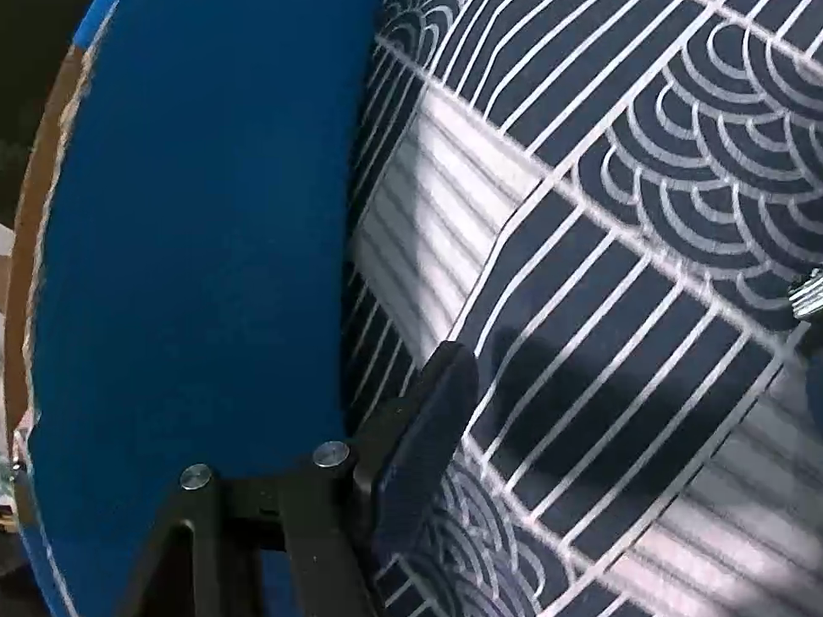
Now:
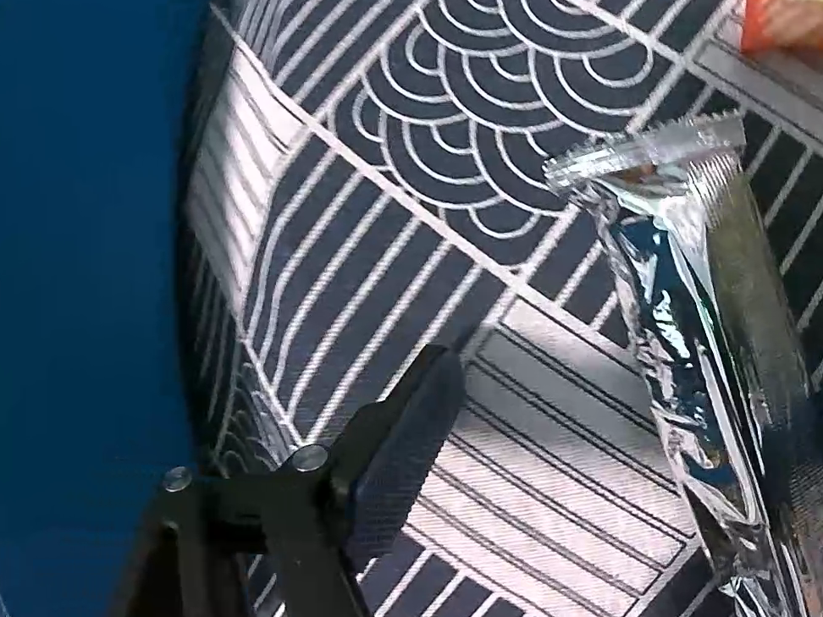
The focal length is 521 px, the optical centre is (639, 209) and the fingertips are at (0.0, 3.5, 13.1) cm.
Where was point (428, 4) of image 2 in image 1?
[672, 63]
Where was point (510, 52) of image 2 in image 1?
[763, 119]
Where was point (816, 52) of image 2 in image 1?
out of view
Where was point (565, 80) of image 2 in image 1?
[820, 152]
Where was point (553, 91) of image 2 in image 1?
[810, 162]
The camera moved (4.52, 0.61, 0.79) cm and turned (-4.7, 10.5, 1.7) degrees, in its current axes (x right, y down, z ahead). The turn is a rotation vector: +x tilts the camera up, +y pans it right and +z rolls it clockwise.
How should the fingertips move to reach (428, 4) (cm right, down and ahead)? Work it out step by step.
In image 1: (672, 63)
Lens distortion: too large to triangulate
Depth ≈ 14.1 cm
Right of the camera ≈ -6.4 cm
Down from the camera ≈ -6.3 cm
From the fingertips = (right, down, depth) - fingertips = (-6.4, -6.3, 14.1) - (0.0, 3.5, 13.1) = (-6.4, -9.8, 1.0) cm
Would closing now pinch that exact spot? no
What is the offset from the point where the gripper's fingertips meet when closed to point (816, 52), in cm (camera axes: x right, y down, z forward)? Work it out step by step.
In image 1: out of view, so can't triangulate
Depth ≈ 13.6 cm
Right of the camera ≈ 5.0 cm
Down from the camera ≈ -4.4 cm
From the fingertips = (right, down, depth) - fingertips = (5.0, -4.4, 13.6) - (0.0, 3.5, 13.1) = (5.0, -7.9, 0.5) cm
Would closing now pinch that exact spot? no
